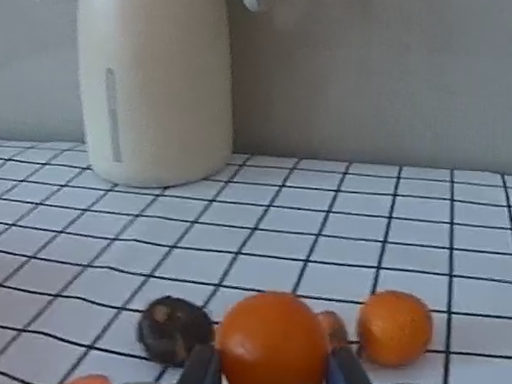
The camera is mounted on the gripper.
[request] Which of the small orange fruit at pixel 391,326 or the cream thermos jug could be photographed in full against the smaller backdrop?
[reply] the small orange fruit
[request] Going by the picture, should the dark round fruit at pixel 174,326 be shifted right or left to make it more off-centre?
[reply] left
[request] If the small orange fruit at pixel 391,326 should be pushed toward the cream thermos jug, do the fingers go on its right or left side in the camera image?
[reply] right
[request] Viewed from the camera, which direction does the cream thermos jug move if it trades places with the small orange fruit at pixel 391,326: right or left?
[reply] right
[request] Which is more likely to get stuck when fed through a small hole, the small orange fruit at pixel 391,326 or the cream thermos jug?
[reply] the cream thermos jug
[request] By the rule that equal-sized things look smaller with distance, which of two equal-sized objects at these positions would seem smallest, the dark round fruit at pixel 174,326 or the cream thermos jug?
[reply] the cream thermos jug
